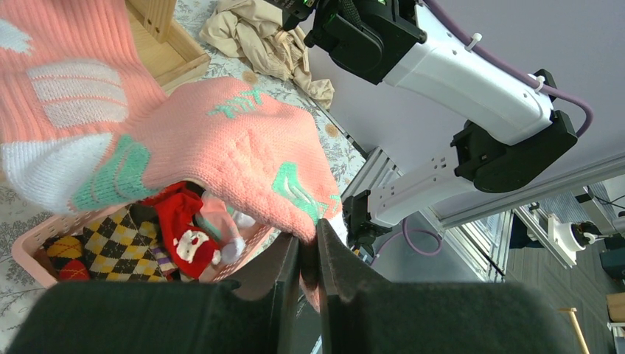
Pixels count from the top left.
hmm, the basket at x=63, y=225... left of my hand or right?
left

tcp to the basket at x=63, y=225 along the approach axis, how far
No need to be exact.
about 13 centimeters

